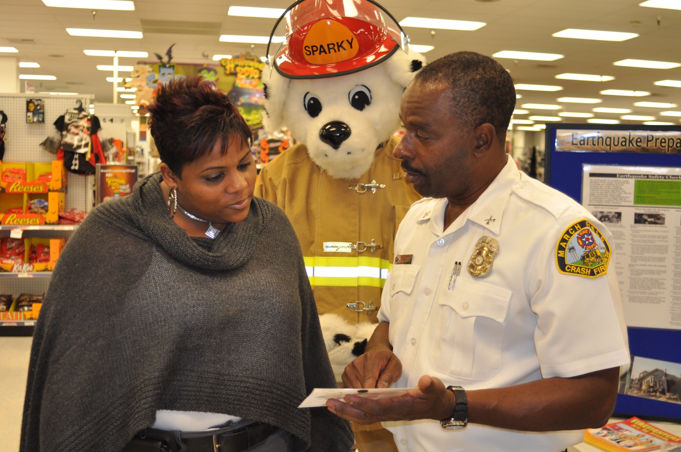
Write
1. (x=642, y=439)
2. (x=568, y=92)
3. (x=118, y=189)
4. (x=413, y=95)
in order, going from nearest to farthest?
(x=413, y=95) → (x=642, y=439) → (x=118, y=189) → (x=568, y=92)

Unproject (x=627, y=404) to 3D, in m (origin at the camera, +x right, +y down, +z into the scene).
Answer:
(1.56, 0.97, 2.97)

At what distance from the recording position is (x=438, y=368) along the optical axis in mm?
1374

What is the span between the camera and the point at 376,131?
2.48 meters

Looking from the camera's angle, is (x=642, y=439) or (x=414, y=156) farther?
(x=642, y=439)

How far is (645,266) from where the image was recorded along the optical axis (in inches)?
108

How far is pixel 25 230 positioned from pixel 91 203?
2.37ft

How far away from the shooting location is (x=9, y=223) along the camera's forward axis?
18.1 ft

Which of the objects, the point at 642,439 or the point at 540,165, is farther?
the point at 540,165

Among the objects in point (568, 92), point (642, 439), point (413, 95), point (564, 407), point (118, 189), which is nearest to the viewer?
point (564, 407)

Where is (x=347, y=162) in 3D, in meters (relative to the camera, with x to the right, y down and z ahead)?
(0.03, -0.27, 2.31)

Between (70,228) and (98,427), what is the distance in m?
4.69

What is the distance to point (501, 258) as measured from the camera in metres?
1.32

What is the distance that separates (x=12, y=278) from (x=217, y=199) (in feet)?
18.3

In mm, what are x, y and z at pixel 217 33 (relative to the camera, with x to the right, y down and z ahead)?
(-2248, -3532, 10039)

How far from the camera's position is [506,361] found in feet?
4.23

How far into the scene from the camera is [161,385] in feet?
4.59

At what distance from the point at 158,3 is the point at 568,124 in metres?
7.40

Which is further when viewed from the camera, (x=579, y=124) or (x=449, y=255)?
(x=579, y=124)

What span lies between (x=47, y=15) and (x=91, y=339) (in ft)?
31.0

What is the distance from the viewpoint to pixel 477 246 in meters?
1.38

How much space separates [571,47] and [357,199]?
32.6 feet

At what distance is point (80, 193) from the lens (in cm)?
596
